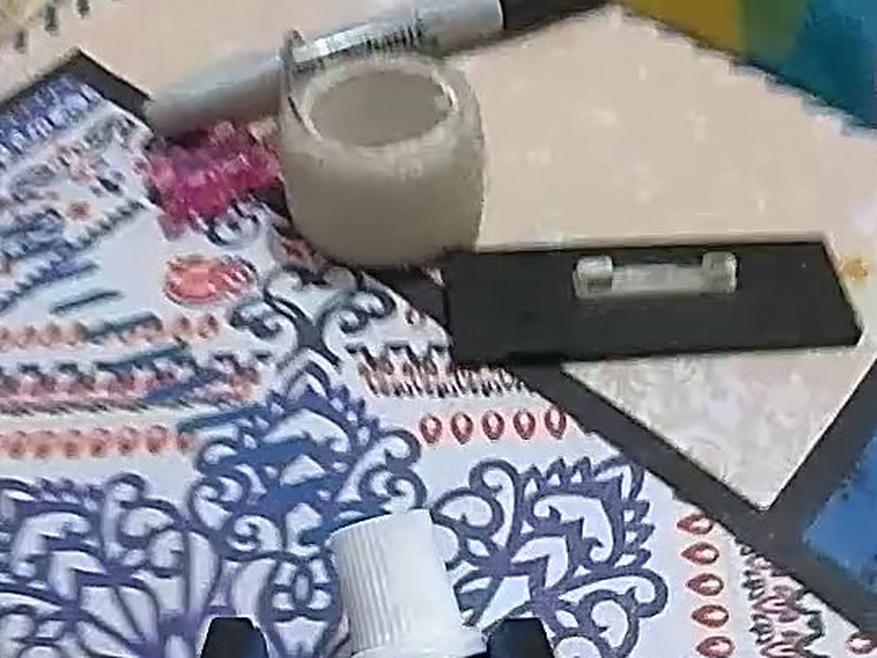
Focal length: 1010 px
Suppose a calibration error shifted a marker from the black card at <612, 295> to the tape roll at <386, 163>. In which direction is the shift, right or left?
A. right
B. left
Answer:
B. left
Ignoring the half of the frame that the black card at <612, 295> is missing from, which half remains to look at, left or right?
A. right
B. left
Answer:
A. right
If a horizontal line sweeps up the photo from its bottom edge, which would it touch first, the tape roll or the black card at <612, 295>?
A. the black card
B. the tape roll
Answer:
A. the black card
